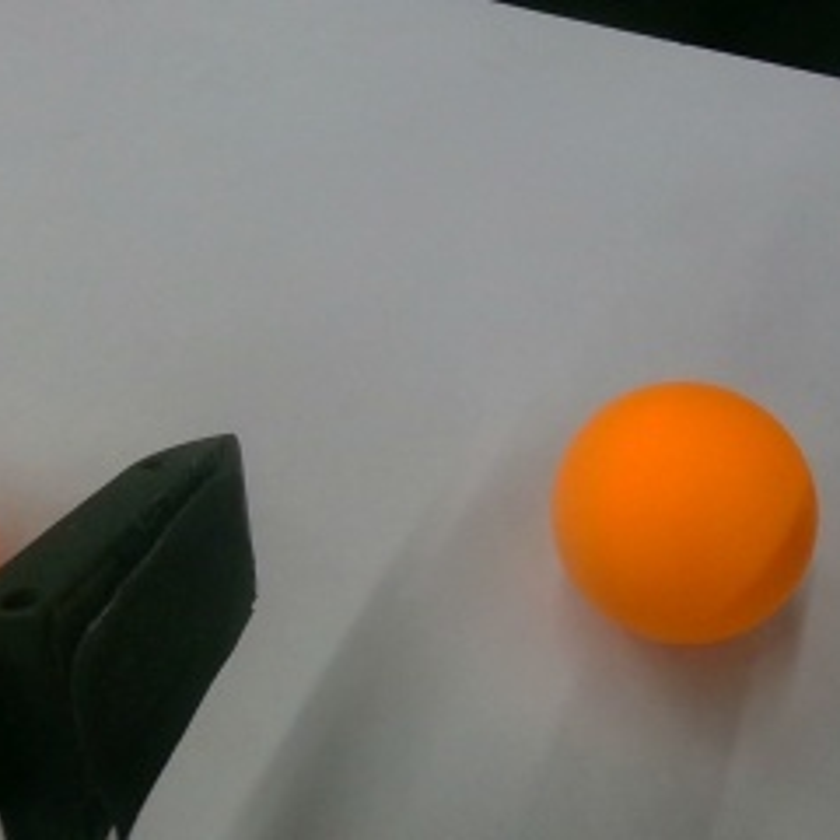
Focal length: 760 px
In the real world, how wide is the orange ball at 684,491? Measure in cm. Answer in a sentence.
It measures about 3.8 cm.
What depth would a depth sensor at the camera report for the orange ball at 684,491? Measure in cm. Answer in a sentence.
That's 10.2 cm.
